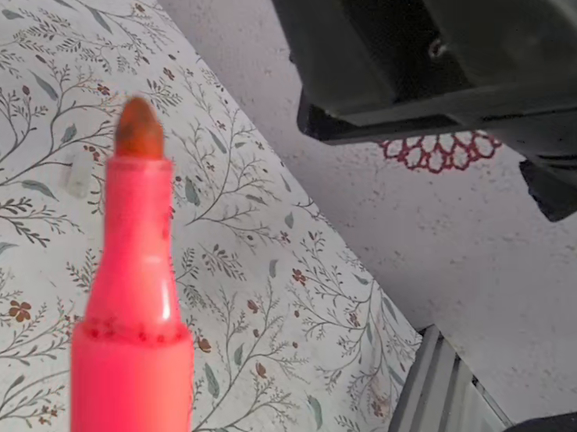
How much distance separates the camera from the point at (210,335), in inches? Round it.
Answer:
15 inches.
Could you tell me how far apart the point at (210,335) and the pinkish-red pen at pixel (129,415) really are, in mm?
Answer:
332 millimetres.
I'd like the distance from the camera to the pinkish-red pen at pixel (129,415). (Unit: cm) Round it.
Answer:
6 centimetres.
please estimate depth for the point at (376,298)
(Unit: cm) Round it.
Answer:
64 centimetres.
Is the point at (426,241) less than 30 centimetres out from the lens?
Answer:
Nope.
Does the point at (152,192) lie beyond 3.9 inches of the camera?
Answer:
Nope.
